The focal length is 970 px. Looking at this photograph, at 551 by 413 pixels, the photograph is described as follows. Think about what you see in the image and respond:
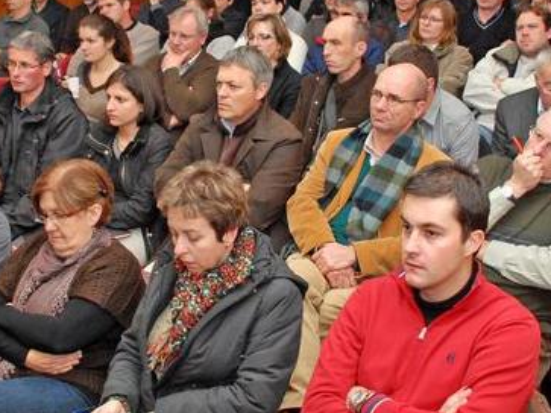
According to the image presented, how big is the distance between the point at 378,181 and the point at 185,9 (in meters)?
2.23

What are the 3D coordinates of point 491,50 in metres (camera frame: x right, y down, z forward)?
(1.31, -0.96, 6.07)

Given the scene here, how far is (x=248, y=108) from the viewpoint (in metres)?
3.84

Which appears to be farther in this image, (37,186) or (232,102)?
(232,102)

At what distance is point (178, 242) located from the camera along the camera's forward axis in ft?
8.43

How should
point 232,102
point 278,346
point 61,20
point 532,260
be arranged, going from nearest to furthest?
point 278,346
point 532,260
point 232,102
point 61,20

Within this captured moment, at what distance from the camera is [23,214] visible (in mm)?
3976

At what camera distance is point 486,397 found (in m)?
2.15

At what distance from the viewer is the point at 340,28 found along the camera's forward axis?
4334mm

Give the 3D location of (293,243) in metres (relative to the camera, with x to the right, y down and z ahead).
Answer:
(0.07, 0.14, 3.75)

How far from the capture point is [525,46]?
528 centimetres

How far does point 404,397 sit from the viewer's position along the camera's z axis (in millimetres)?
2294

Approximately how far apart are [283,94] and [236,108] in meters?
1.09

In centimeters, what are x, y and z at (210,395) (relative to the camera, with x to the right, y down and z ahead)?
(-17, 47, 243)

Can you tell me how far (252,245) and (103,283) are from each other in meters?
0.48

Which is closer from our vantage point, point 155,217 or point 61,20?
point 155,217

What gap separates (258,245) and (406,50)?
1.75 m

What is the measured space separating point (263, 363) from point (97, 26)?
2.95 metres

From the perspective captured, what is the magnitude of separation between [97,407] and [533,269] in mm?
1341

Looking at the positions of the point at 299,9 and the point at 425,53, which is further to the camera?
the point at 299,9

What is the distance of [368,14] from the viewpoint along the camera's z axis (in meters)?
6.45

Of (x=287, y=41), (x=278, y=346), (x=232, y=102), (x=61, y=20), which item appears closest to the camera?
(x=278, y=346)

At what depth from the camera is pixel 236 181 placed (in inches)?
102
